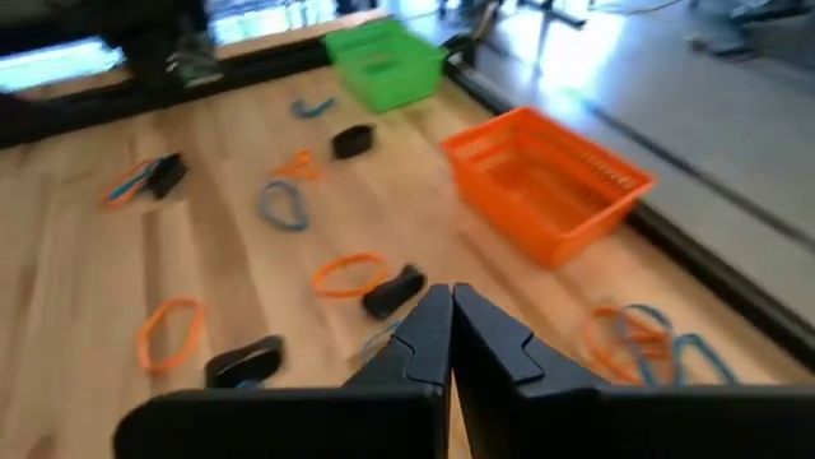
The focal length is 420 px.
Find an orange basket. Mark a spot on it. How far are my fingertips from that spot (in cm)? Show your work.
Where the fingertips would meet: pixel (455, 300), depth ≈ 10.9 cm
Orange basket: pixel (548, 184), depth ≈ 41.3 cm
Forward = object depth - fingertip depth = 41.3 - 10.9 = 30.4 cm
Right of the fingertips ≈ 12.2 cm
Down from the fingertips ≈ -6.4 cm
Total distance = √(forward² + right² + down²) = √(30.4² + 12.2² + (-6.4)²) = 33.4 cm
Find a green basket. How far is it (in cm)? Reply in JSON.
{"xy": [386, 80], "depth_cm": 49.7}
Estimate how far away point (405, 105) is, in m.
0.540
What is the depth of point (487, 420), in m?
0.071
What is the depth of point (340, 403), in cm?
3.4
